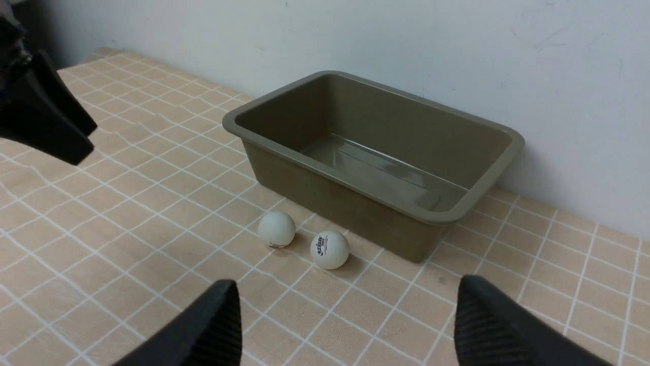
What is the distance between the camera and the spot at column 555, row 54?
~50.8 centimeters
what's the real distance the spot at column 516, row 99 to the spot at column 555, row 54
~6.7 centimeters
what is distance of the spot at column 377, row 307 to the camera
~44.2 centimeters
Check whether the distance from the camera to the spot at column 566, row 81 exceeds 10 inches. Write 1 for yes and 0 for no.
1
